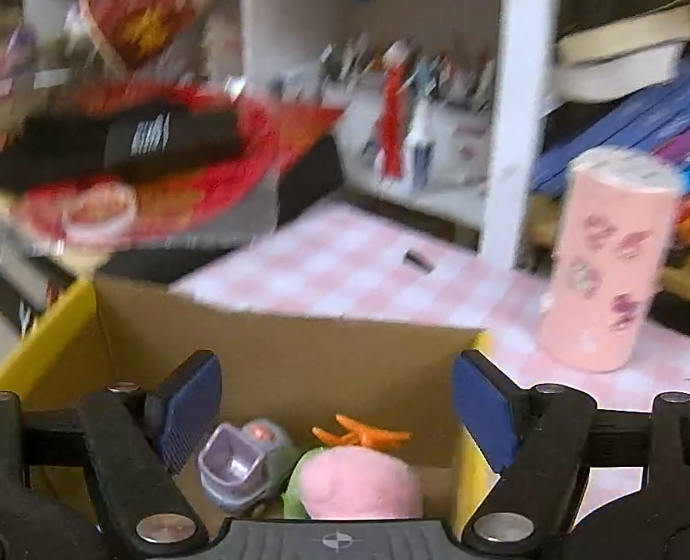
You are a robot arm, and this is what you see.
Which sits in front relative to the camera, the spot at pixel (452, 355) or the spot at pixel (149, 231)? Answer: The spot at pixel (452, 355).
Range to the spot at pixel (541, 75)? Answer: About 18.1 inches.
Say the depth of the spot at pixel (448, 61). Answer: About 28.6 inches.
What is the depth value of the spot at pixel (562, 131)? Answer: About 21.8 inches.
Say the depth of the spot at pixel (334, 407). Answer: About 13.2 inches.
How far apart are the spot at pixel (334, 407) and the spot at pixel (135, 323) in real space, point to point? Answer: About 5.1 inches.
